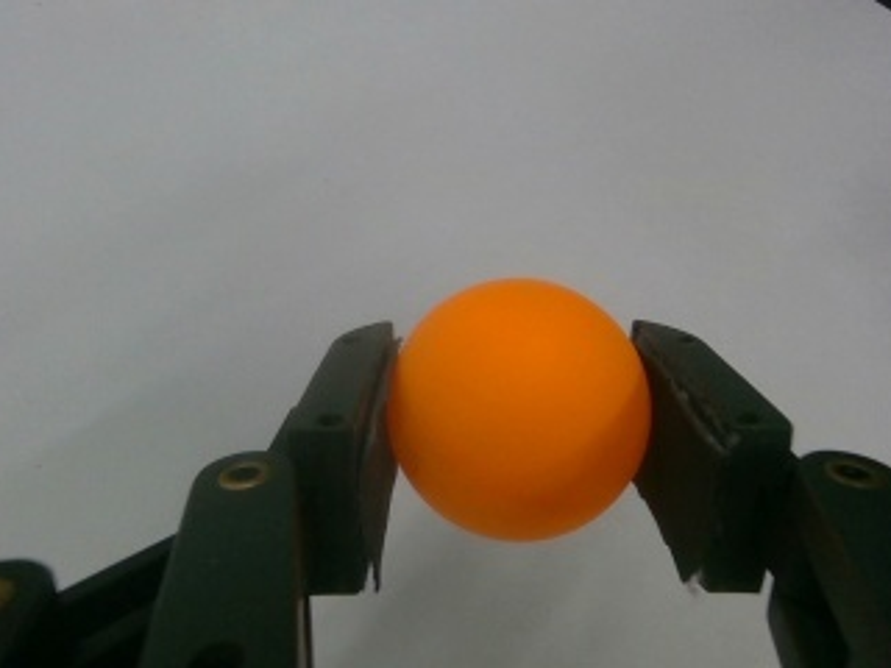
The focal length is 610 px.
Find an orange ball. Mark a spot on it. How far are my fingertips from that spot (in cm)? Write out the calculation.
Where the fingertips would meet: at (505, 374), depth ≈ 11.4 cm
Orange ball: at (522, 393), depth ≈ 6.9 cm
Ahead = object depth − fingertip depth = 6.9 − 11.4 = -4.5 cm
Right of the fingertips ≈ -0.2 cm
Down from the fingertips ≈ -0.1 cm
Distance = √(ahead² + right² + down²) = √((-4.5)² + (-0.2)² + (-0.1)²) = 4.5 cm
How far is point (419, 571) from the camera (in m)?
0.150
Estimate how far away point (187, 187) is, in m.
0.195
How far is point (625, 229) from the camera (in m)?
0.225
